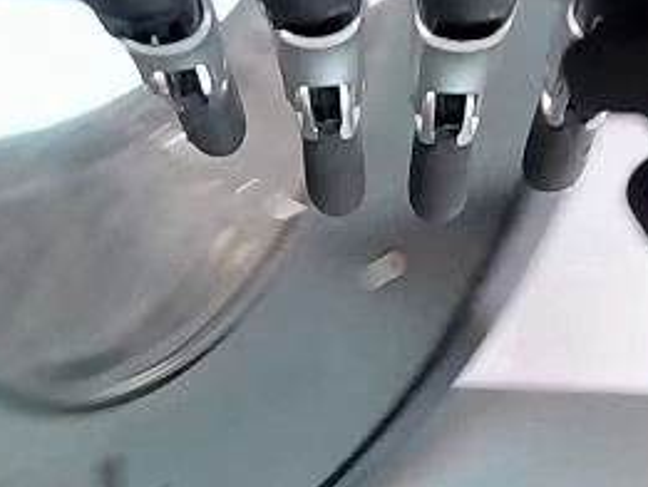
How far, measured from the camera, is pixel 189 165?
0.296m

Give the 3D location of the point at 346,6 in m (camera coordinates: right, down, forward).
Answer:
(0.004, -0.036, 0.124)

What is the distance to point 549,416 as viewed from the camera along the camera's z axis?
0.854 ft

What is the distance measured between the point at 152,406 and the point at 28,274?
0.093 meters

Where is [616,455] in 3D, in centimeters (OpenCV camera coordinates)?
(9.6, 6.9, 24.1)

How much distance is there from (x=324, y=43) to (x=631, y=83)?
7.2 centimetres

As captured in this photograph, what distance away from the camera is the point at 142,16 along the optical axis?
0.117m

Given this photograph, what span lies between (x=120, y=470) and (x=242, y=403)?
6.3 centimetres

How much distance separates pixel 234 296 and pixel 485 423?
10.0 cm

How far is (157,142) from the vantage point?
0.307 m

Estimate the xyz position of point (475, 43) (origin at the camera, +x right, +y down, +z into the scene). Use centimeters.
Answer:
(2.4, -3.2, 12.7)

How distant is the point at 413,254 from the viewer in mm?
223

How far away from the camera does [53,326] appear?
323 mm

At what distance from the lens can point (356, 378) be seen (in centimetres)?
23.2

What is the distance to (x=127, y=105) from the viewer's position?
0.318m

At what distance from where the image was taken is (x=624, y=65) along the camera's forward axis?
69mm

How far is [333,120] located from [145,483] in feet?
0.586
